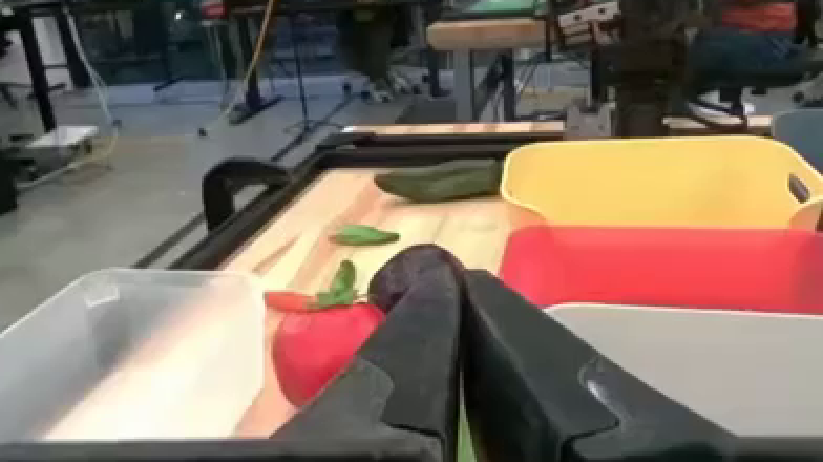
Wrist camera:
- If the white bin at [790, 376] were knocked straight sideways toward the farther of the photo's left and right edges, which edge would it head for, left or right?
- left
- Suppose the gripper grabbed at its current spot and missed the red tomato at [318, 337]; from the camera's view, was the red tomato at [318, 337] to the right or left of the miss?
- left
